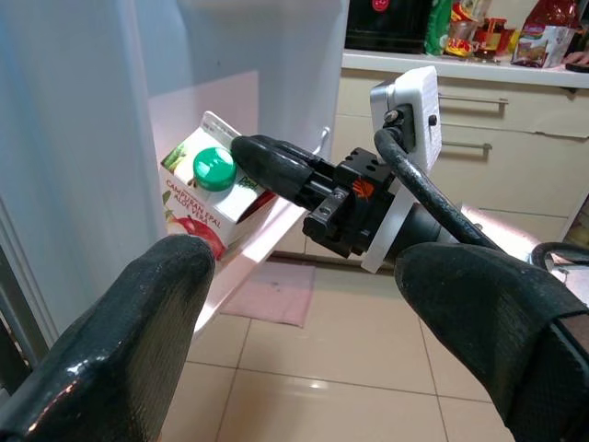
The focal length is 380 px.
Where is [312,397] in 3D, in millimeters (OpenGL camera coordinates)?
(28, -418, -895)

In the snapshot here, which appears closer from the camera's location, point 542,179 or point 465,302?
point 465,302

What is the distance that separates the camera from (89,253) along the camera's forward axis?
208 mm

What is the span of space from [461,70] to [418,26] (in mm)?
178

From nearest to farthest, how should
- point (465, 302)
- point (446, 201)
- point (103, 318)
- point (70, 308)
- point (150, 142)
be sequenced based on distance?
point (103, 318) < point (465, 302) < point (446, 201) < point (150, 142) < point (70, 308)

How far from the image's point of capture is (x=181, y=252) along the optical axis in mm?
83

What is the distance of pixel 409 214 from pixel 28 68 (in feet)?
0.601

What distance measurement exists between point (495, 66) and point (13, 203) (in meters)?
0.996

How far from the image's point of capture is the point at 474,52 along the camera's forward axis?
0.953m

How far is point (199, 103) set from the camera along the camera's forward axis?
0.911 ft

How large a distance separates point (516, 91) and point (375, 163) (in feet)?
2.944

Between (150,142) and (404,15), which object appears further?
(404,15)

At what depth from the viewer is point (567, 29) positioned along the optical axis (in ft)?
2.864

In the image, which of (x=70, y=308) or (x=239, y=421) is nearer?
(x=70, y=308)

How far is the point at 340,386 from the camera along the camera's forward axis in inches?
36.23

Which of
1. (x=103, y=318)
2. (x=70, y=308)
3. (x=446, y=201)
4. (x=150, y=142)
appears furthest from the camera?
(x=70, y=308)

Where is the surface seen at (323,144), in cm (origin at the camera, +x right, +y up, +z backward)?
(2.8, 9.5, -45.6)

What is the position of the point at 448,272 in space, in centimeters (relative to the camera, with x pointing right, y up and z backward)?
(3.5, -1.2, -8.8)

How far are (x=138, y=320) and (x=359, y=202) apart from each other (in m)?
0.154

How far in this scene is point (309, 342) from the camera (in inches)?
39.60

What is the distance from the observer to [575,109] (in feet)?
3.010

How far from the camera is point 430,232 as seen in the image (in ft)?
0.639
